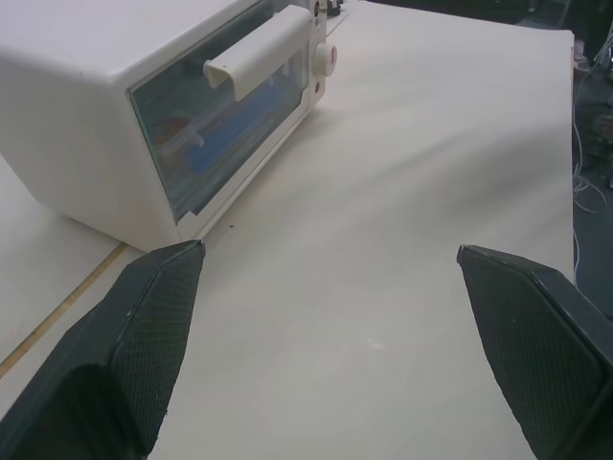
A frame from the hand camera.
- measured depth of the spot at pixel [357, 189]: 16.2 in
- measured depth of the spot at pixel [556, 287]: 2.8 in
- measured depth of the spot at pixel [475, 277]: 3.7 in
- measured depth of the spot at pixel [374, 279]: 13.3 in
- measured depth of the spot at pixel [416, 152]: 17.7 in
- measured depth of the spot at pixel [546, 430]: 2.6 in
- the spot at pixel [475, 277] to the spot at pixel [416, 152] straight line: 15.0 in
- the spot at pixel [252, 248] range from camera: 14.0 in
